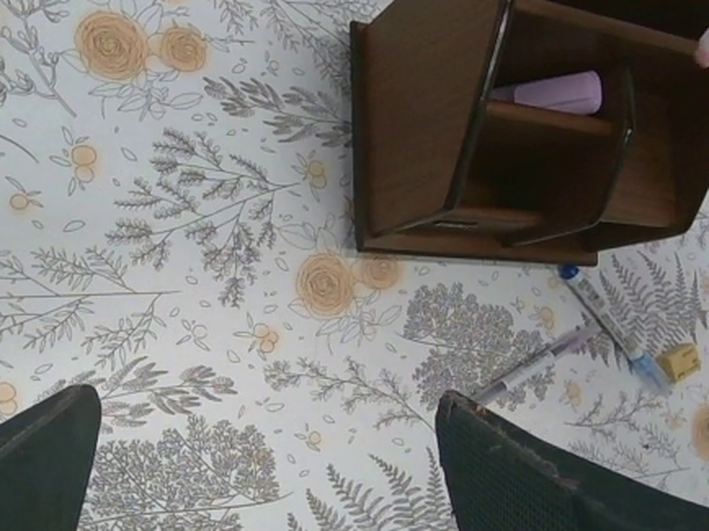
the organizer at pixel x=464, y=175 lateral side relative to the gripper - right
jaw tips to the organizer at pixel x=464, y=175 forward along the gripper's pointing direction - 178mm
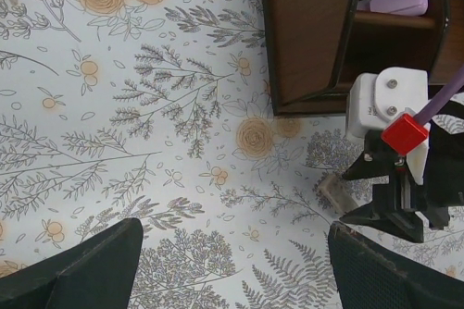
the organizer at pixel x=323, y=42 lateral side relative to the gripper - right
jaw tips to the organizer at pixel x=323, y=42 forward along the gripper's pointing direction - 180mm
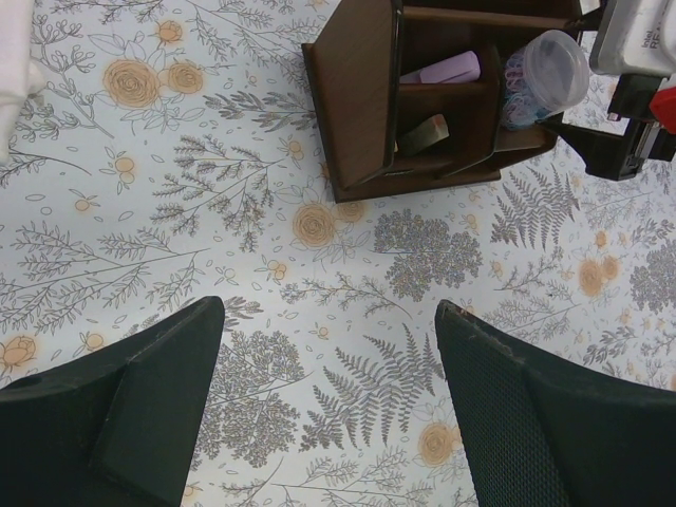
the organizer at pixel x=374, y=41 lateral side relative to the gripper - right
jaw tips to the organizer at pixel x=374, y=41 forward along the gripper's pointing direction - 208mm
